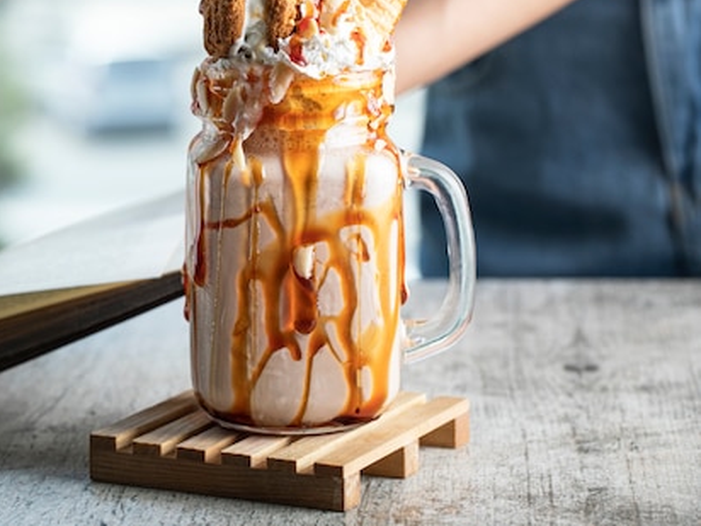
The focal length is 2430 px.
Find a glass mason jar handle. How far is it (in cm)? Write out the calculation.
Pixel: (458, 257)
Edges: (443, 164), (446, 348)
Size in the image = √((446 - 443)² + (348 - 164)²) = 184 px
Real size ≈ 6.9 cm
Depth = focal length × real size / size in the image = 2430 × 6.9 / 184 = 91.1 cm
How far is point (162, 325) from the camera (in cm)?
117.5
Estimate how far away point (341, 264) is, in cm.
87.8
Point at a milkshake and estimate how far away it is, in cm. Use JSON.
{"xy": [302, 152], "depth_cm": 87.0}
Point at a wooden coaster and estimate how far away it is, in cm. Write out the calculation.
Pixel: (271, 460)
Edges: (91, 460), (465, 443)
Size in the image = √((465 - 91)² + (460 - 443)²) = 374 px
Real size ≈ 13.8 cm
Depth = focal length × real size / size in the image = 2430 × 13.8 / 374 = 89.7 cm
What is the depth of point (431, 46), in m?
1.032
